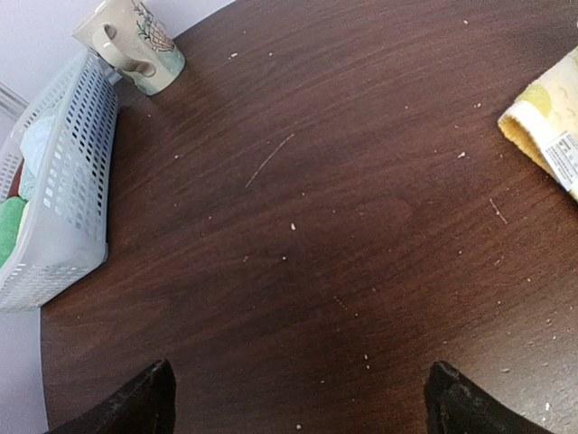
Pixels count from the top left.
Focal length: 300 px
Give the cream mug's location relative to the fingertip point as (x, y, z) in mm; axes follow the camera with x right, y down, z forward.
-195, -268, 157
